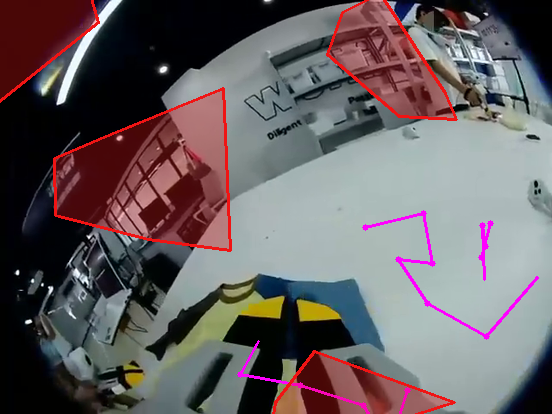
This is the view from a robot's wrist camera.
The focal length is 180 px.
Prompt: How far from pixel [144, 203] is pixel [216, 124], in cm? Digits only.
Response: 313

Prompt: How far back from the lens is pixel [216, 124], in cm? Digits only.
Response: 237

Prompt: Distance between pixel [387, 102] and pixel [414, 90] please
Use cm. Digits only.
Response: 47

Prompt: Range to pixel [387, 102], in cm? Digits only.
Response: 145

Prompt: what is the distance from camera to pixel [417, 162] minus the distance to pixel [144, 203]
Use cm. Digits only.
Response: -323

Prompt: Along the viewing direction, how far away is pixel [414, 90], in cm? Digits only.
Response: 133

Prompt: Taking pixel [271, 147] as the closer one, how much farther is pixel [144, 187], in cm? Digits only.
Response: 95

